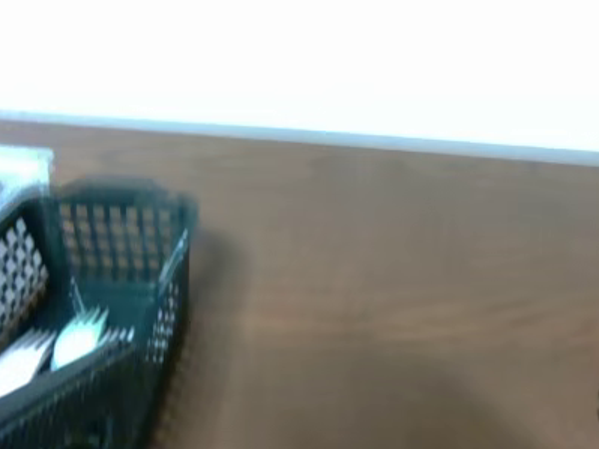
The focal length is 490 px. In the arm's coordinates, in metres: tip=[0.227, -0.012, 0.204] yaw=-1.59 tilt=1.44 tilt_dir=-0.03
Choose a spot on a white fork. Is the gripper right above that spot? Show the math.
White fork: pixel (15, 367)
Where the gripper would land: below the image
Gap right in the image ≈ -0.216 m
Gap up in the image ≈ 0.142 m
Image right, in the arm's axes = (cos(yaw), sin(yaw)) = (cos(-1.59), sin(-1.59)) = (-0.019, -1.000)
Image up, in the arm's axes = (-sin(yaw), cos(yaw)) = (1.000, -0.019)
Move = gap right · image right + gap up · image up = -0.216 · (-0.019, -1.000) + 0.142 · (1.000, -0.019) = (0.146, 0.213) m
New position = tip + move = (0.227, -0.012) + (0.146, 0.213) = (0.373, 0.201) m
Length of the move = √(0.146² + 0.213²) = 0.258 m
Lined up (within 0.02 m)? 0.258 ≥ 0.02, so no
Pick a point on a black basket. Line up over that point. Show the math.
Black basket: pixel (84, 247)
Where the gripper would land: below the image
Gap right in the image ≈ -0.213 m
Gap up in the image ≈ 0.235 m
Image right, in the arm's axes = (cos(yaw), sin(yaw)) = (cos(-1.59), sin(-1.59)) = (-0.019, -1.000)
Image up, in the arm's axes = (-sin(yaw), cos(yaw)) = (1.000, -0.019)
Move = gap right · image right + gap up · image up = -0.213 · (-0.019, -1.000) + 0.235 · (1.000, -0.019) = (0.239, 0.209) m
New position = tip + move = (0.227, -0.012) + (0.239, 0.209) = (0.466, 0.197) m
Length of the move = √(0.239² + 0.209²) = 0.317 m
Lined up to begin with (within 0.02 m)? 0.317 ≥ 0.02, so no
